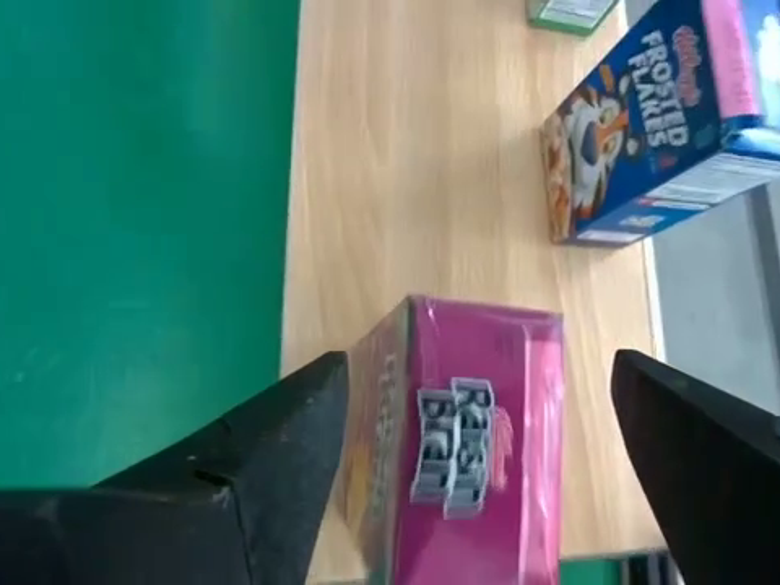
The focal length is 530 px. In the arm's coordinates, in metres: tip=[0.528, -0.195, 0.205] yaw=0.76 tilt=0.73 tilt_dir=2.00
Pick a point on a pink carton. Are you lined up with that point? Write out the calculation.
Pink carton: pixel (463, 439)
Where the gripper would land if lowered vertically: (479, 387)
Error right in the image ~ -0.004 m
Error up in the image ~ -0.011 m
Image right, in the arm's axes = (cos(yaw), sin(yaw)) = (cos(0.76), sin(0.76)) = (0.725, 0.689)
Image up, in the arm's axes = (-sin(yaw), cos(yaw)) = (-0.689, 0.725)
Move = error right * image right + error up * image up = -0.004 * (0.725, 0.689) + (-0.011) * (-0.689, 0.725) = (0.005, -0.011) m
New position = tip + move = (0.528, -0.195) + (0.005, -0.011) = (0.533, -0.206) m
Distance to move = sqrt(0.005**2 + (-0.011)**2) = 0.012 m
Lined up (within 0.02 m)? 0.012 < 0.02, so yes
